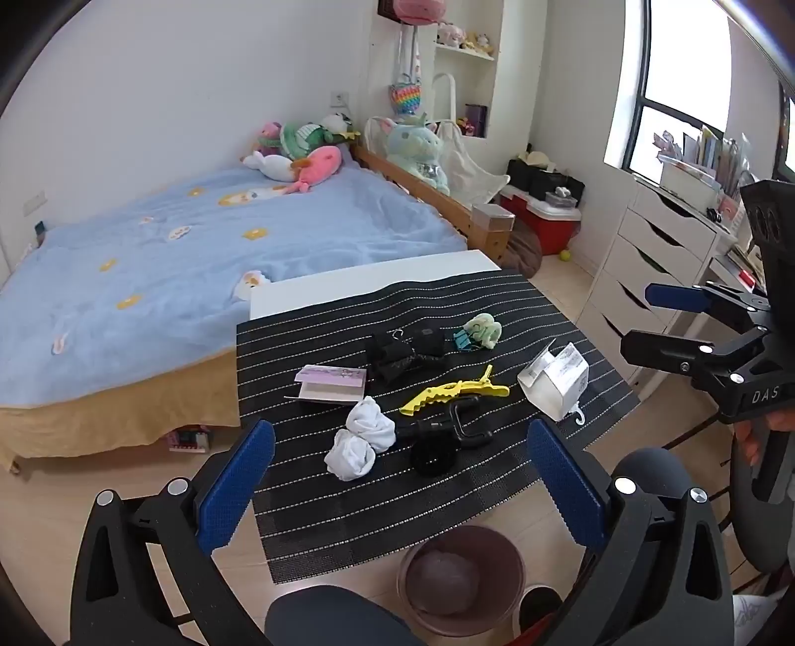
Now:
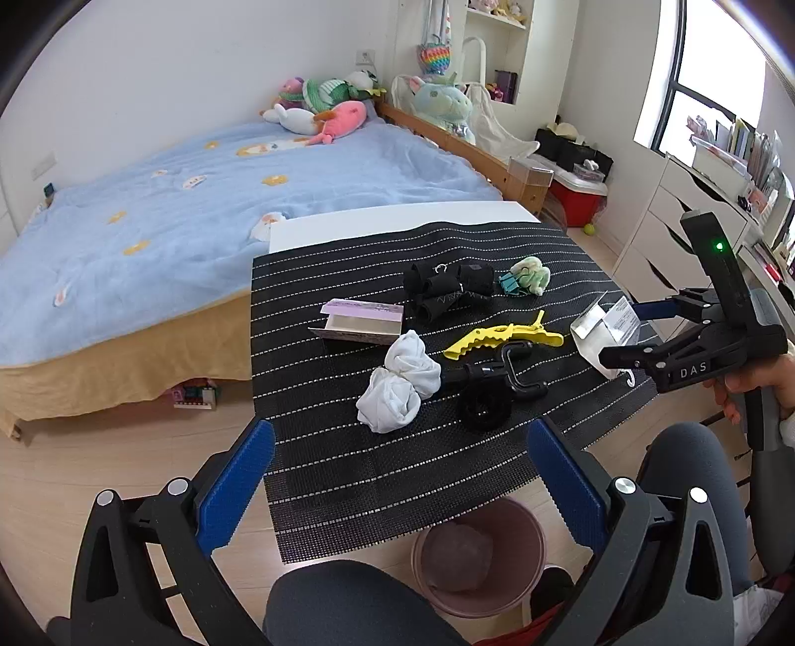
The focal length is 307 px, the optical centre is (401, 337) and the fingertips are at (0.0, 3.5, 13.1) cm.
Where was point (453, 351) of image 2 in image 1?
[407, 409]
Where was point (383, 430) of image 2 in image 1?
[346, 479]
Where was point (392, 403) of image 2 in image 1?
[351, 459]
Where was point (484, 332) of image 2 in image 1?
[434, 390]
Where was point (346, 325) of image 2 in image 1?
[316, 390]
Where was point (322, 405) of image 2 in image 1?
[298, 459]
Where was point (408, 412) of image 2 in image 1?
[365, 465]
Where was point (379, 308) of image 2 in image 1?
[343, 374]
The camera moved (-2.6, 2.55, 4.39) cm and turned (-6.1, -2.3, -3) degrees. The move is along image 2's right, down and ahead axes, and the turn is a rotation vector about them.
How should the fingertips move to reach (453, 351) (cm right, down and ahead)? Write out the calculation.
Same point in image 1: (407, 409)
Lens distortion: small
Corrected for the turn = (407, 409) rotated by (6.1, 2.3, 3) degrees = (416, 376)
Disparity in x = 416 - 453 = -37 px
Pixels from centre = 416 - 401 = 15 px
Depth = (focal length · move right - pixels from centre · move ahead) / disparity = (307 · (-2.6) - 15 · 4.39) / (-37) = (-798.2 - 65.85) / (-37) = -864.05 / (-37) = 23.4 cm
Right of the camera = (x - centre x) · depth / focal length = (453 - 401) · 23.4 / 307 = 4.0 cm
Down from the camera = (y - centre y) · depth / focal length = (351 - 337) · 23.4 / 307 = 1.1 cm
Offset = (right, down, depth) - fingertips = (4.0, 1.1, 23.4) - (0.0, 3.5, 13.1) = (4.0, -2.4, 10.3) cm
Between the fingers? no
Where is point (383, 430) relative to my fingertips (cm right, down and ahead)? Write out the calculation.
Same point in image 1: (346, 479)
Lens distortion: too large to triangulate
Depth ≈ 17.3 cm
Right of the camera ≈ -1.0 cm
Down from the camera ≈ 5.4 cm
Offset = (right, down, depth) - fingertips = (-1.0, 5.4, 17.3) - (0.0, 3.5, 13.1) = (-1.0, 1.9, 4.2) cm
Between the fingers? no
